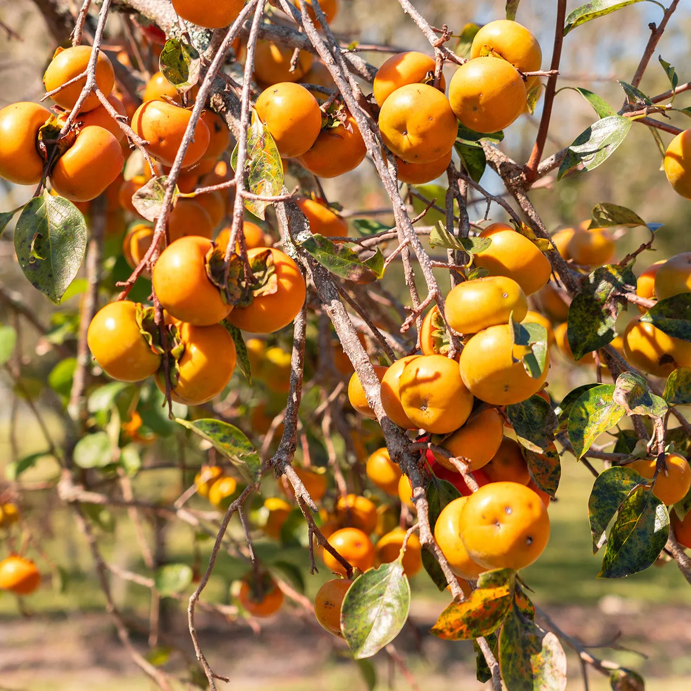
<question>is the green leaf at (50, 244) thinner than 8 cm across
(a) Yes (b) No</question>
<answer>(a) Yes</answer>
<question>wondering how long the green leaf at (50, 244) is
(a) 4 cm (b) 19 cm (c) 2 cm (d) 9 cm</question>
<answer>(d) 9 cm</answer>
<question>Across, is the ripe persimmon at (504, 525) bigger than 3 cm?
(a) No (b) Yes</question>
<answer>(b) Yes</answer>
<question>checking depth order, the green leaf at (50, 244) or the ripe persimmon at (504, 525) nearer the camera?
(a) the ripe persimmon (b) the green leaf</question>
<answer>(a) the ripe persimmon</answer>
